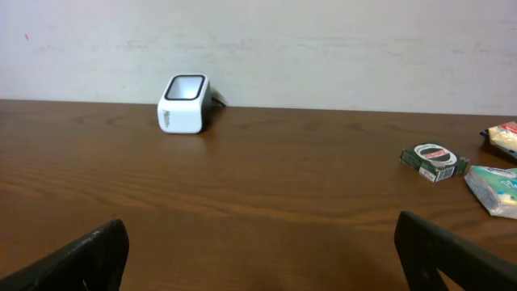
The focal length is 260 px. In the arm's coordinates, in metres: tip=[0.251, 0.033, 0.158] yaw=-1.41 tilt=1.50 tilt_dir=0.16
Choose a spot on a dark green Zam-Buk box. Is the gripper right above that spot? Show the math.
Dark green Zam-Buk box: pixel (437, 162)
Going straight down, the gripper lands: below the picture
Offset right in the picture ≈ 0.257 m
Offset up in the picture ≈ 0.255 m
Picture right, in the arm's axes = (cos(yaw), sin(yaw)) = (cos(-1.41), sin(-1.41)) = (0.160, -0.987)
Picture up, in the arm's axes = (-sin(yaw), cos(yaw)) = (0.987, 0.160)
Move = offset right · picture right + offset up · picture up = 0.257 · (0.160, -0.987) + 0.255 · (0.987, 0.160) = (0.293, -0.213) m
Target = tip + move = (0.251, 0.033) + (0.293, -0.213) = (0.544, -0.180) m
Length of the move = √(0.293² + (-0.213)²) = 0.362 m
Lined up (within 0.02 m)? 0.362 ≥ 0.02, so no
